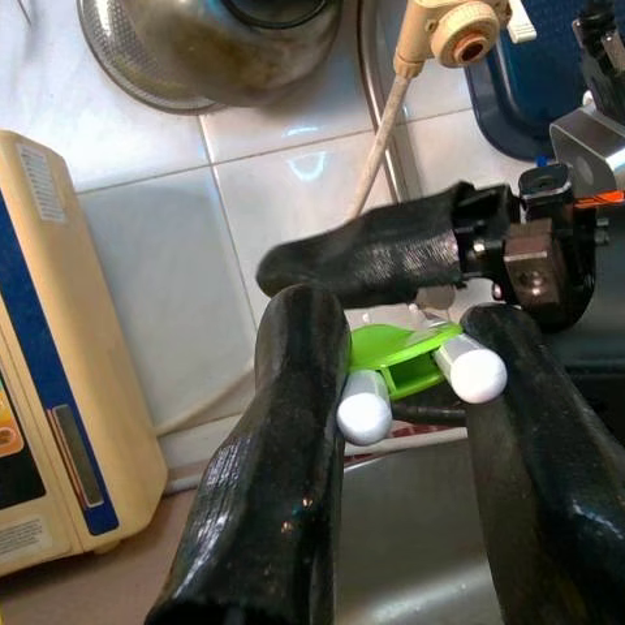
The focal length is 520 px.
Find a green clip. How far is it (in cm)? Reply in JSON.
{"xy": [397, 352], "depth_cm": 9.6}
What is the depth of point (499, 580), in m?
0.08
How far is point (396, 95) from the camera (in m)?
0.39
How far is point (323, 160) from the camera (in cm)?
51.9
